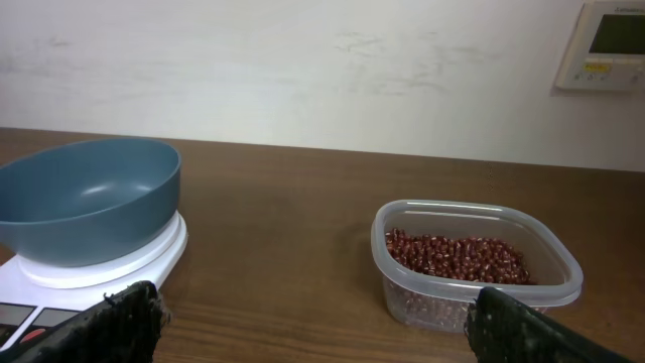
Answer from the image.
How far ahead, along the approach direction, is the scale at (47, 292) from the gripper fingers? Give it in inches. Leave out the unit.
5.6

Give the lateral move that would center the gripper on the scale at (47, 292). Give it in inches.
left 9.4

